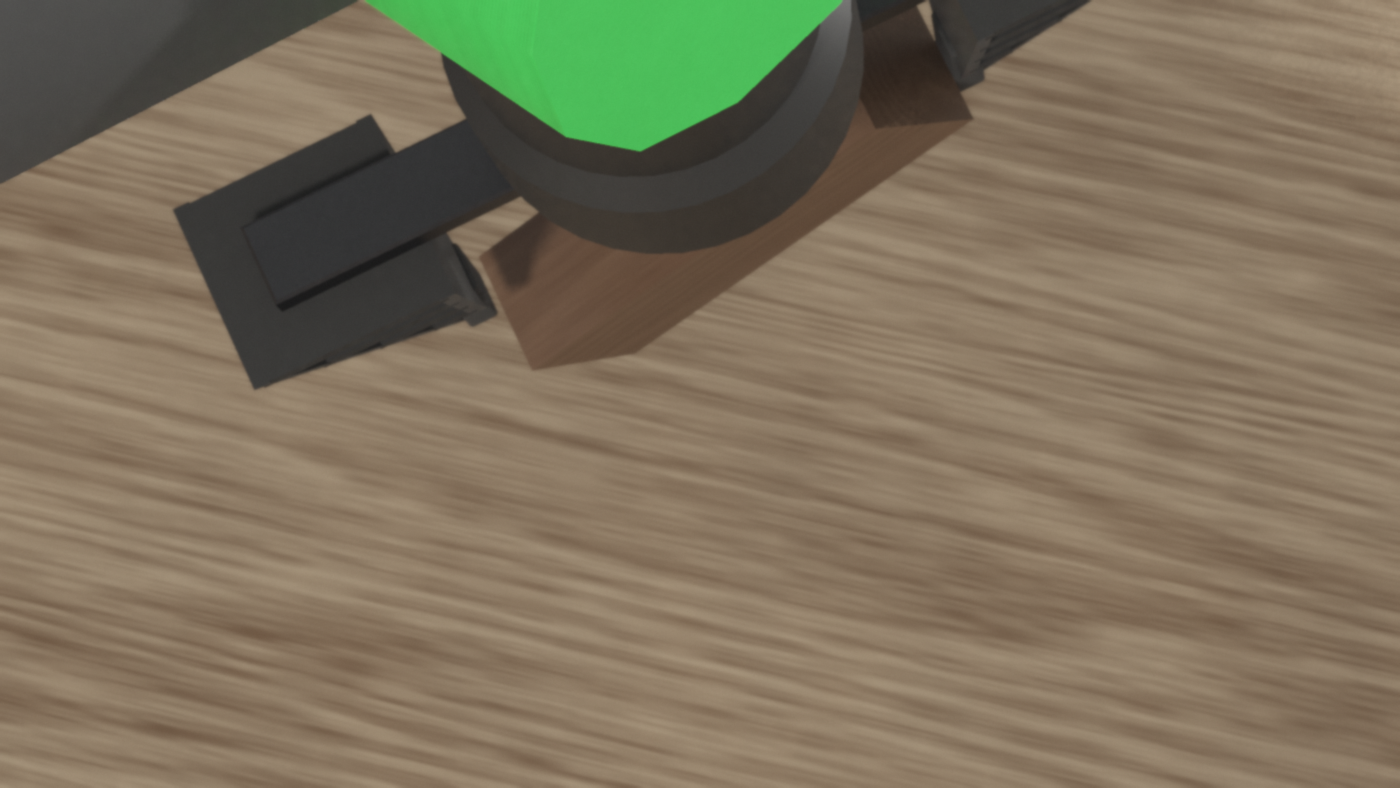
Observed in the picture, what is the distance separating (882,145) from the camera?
2.064ft

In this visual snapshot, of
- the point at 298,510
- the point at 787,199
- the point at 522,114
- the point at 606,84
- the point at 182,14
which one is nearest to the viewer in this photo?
the point at 182,14

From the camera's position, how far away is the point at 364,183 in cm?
57.9

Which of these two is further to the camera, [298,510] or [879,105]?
[298,510]

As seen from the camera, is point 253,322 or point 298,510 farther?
point 298,510

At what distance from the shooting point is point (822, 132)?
551 mm

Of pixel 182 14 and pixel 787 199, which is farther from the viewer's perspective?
pixel 787 199

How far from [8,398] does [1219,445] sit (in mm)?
281

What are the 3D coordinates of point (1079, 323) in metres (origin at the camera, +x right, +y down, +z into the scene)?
(0.089, -0.017, 0.947)

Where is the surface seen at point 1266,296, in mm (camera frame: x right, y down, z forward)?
(134, -23, 951)

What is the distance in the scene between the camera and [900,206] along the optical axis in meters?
0.966

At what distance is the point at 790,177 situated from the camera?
0.554 meters

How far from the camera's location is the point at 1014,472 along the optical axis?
924 millimetres

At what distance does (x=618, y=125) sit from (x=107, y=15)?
0.212ft

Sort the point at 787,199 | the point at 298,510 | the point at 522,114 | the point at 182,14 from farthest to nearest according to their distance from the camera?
the point at 298,510
the point at 787,199
the point at 522,114
the point at 182,14

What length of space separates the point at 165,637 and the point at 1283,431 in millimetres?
260

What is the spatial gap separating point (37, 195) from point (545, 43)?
61.2 cm

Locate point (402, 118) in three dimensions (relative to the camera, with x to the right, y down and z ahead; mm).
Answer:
(-73, -67, 981)

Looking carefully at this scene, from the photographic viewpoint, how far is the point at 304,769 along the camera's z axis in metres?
0.882

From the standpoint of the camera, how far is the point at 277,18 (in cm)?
37.2

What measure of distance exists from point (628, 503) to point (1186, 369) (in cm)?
13.5

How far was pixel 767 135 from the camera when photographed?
0.540m

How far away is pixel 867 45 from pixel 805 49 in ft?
0.323
